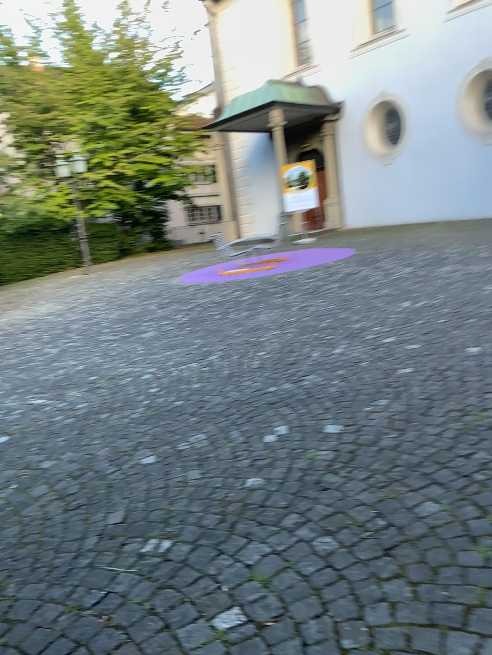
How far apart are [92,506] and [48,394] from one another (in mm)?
2274

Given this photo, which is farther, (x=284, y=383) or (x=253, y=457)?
(x=284, y=383)

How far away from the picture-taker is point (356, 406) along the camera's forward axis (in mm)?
3307

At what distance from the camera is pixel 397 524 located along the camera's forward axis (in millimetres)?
2068

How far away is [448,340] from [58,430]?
299 cm

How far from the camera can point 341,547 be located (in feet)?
6.55

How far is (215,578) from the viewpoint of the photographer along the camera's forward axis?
1967 millimetres

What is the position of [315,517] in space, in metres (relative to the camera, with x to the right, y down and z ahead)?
(0.29, 0.81, 2.23)

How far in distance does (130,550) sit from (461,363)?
8.22 feet

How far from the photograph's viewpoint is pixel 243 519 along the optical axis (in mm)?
2322

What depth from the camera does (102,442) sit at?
3.45 metres

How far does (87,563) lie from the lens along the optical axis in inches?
87.3

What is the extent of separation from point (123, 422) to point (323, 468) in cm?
164

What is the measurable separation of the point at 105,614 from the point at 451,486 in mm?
1427

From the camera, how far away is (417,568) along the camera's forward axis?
70.9 inches

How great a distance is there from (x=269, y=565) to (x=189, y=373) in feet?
8.73

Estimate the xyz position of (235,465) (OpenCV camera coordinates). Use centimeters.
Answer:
(-5, 76, 283)

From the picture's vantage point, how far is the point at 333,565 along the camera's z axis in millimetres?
1905

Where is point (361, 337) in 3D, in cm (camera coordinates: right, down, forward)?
(101, 15, 474)
